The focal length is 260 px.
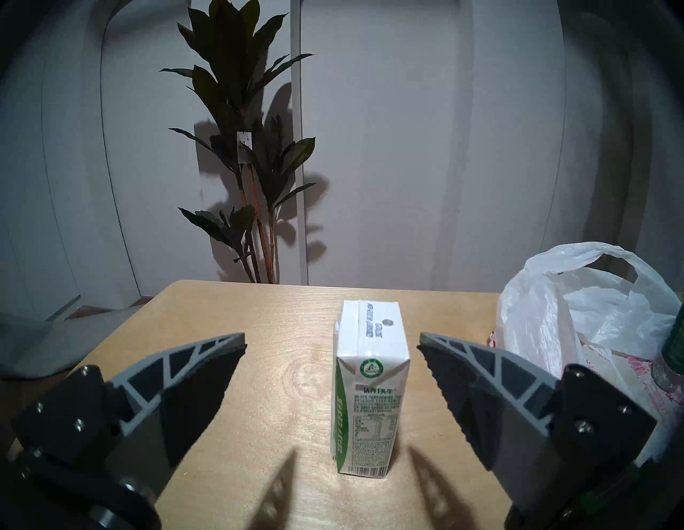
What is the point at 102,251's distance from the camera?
4.958 feet

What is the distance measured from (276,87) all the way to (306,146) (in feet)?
1.008

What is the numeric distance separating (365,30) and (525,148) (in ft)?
3.157

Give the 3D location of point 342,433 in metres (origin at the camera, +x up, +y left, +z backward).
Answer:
(-0.100, -0.003, -0.146)

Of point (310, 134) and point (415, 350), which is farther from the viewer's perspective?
point (310, 134)

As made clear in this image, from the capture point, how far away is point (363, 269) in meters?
1.623

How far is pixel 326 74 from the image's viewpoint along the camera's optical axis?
120.3cm

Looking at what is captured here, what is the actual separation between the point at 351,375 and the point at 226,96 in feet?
3.732

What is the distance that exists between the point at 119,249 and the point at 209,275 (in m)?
0.682

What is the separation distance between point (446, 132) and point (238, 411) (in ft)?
4.856

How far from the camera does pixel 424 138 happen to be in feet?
4.240

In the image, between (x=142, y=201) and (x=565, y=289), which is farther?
(x=142, y=201)

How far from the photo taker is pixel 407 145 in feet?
4.318

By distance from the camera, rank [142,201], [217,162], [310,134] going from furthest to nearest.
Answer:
[142,201]
[310,134]
[217,162]

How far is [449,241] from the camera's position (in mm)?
1371

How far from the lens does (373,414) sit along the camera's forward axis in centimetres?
13.4

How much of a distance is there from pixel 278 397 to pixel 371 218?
4.378ft

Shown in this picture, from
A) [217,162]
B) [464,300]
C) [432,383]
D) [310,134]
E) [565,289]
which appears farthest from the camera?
[310,134]

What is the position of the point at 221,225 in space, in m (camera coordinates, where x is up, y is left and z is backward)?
(0.170, 0.510, -1.115)

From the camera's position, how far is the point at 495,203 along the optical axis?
1221 millimetres

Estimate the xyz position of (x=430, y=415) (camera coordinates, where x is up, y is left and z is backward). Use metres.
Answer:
(-0.133, -0.081, -0.214)

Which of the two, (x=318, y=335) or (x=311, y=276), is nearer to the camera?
(x=318, y=335)

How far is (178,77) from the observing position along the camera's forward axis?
118.2 cm
